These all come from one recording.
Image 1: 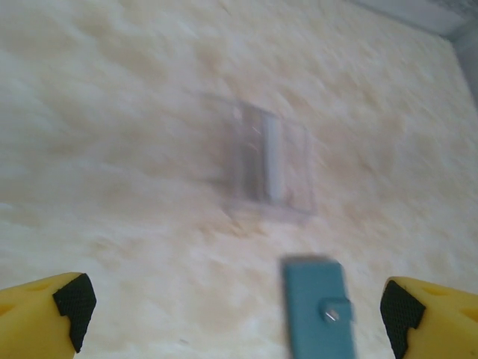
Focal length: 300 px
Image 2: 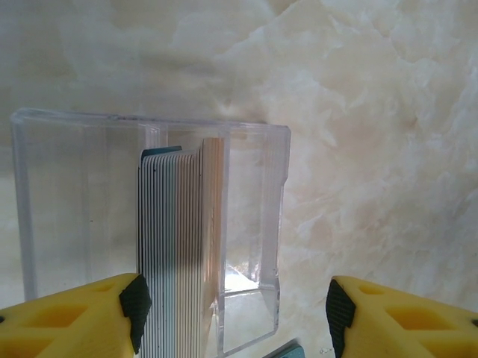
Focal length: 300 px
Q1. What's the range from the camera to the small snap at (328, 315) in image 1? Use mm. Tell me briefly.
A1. Approximately 304 mm.

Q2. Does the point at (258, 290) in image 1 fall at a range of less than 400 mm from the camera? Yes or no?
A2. yes

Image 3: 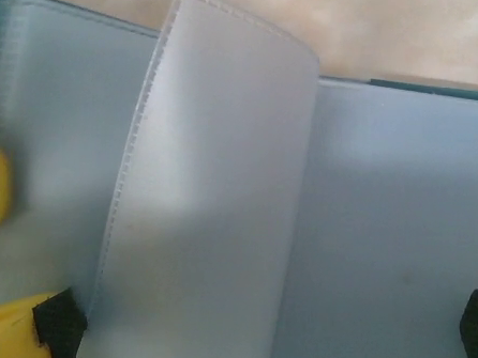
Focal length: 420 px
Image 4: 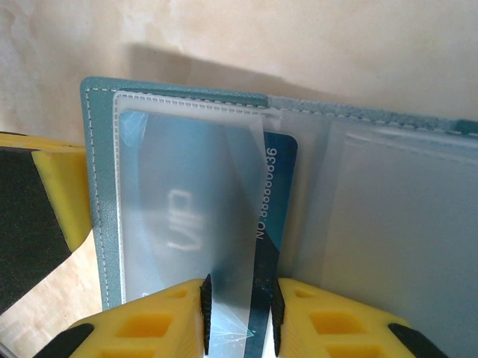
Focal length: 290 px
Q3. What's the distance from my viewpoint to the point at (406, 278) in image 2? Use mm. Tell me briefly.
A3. That's 260 mm.

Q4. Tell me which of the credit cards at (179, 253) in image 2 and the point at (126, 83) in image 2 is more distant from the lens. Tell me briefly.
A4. That would be the point at (126, 83) in image 2.

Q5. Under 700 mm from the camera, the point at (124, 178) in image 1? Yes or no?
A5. yes

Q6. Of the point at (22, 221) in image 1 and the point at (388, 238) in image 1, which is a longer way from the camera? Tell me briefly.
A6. That would be the point at (388, 238) in image 1.

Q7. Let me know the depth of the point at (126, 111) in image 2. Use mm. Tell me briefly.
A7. It's 145 mm away.

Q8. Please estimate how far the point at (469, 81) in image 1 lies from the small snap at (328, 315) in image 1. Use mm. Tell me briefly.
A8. Somewhere around 715 mm.

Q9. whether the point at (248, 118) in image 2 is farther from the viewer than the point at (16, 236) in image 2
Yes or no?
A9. yes

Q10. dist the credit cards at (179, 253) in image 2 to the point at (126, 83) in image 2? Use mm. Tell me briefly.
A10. About 94 mm, straight-line.

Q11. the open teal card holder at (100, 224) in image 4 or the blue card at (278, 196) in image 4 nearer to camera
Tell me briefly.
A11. The blue card, it seems.

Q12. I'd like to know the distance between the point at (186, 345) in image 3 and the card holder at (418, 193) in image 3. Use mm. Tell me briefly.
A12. Just about 67 mm.

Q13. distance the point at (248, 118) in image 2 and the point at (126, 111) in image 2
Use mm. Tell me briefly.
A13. Looks like 68 mm.

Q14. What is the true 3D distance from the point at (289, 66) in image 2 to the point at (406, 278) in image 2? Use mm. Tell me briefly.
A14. Looks like 214 mm.

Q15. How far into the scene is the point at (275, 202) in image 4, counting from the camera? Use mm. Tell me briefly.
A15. 80 mm from the camera.

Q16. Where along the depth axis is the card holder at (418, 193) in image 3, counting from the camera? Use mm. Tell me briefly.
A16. Around 105 mm.

